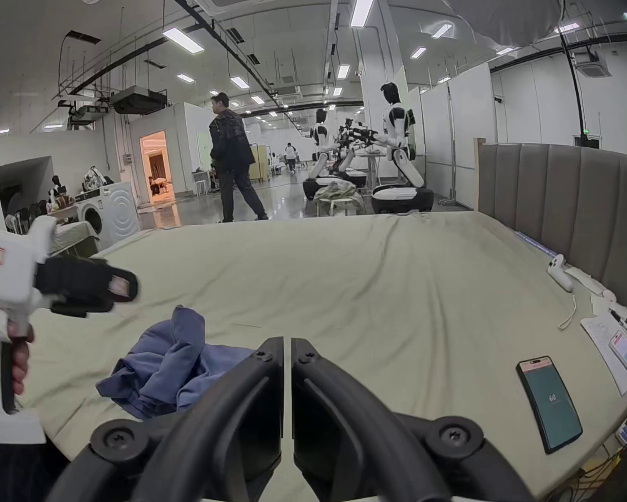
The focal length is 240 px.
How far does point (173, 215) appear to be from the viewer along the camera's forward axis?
4308 mm

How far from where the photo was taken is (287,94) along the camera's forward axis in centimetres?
737.4

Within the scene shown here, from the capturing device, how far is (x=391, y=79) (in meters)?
4.76

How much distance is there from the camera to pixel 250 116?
7.07 meters

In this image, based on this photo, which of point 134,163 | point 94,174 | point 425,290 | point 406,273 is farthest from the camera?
point 134,163

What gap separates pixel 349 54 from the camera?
5760 mm

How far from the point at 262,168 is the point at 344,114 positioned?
11.668 ft

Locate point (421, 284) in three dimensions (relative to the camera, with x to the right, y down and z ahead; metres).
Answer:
(0.246, 0.076, 0.507)

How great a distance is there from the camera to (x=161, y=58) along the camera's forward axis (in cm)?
498.2

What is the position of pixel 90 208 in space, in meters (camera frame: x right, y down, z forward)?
(-2.549, -0.467, 1.878)

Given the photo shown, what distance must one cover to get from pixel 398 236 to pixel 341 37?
767.3cm

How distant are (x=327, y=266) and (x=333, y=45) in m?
7.97

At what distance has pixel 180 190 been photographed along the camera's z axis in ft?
21.53

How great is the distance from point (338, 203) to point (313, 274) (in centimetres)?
107.9

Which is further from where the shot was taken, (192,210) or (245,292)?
(192,210)

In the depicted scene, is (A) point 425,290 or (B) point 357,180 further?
(B) point 357,180

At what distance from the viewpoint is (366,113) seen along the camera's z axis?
5.35m

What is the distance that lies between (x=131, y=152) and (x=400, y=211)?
8.15m

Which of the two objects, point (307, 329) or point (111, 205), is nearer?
point (307, 329)

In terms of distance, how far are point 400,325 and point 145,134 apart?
8585mm

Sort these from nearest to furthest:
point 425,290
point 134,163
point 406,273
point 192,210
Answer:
1. point 425,290
2. point 406,273
3. point 192,210
4. point 134,163

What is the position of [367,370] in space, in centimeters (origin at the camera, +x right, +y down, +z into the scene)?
(8.0, 17.0, 31.0)

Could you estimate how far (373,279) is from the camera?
0.55 m
